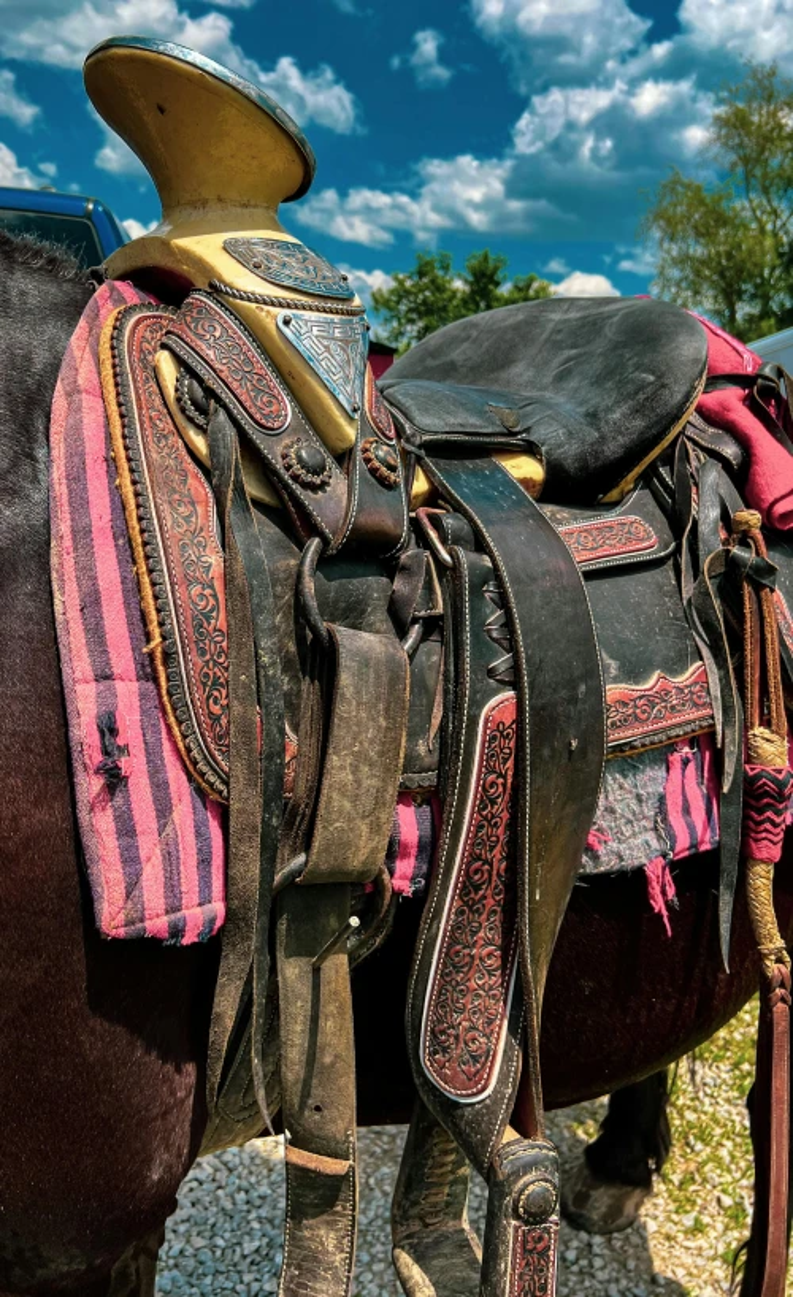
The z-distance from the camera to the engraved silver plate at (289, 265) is 83 cm.
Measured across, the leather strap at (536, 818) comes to 9 cm.
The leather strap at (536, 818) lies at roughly 85 cm from the camera.
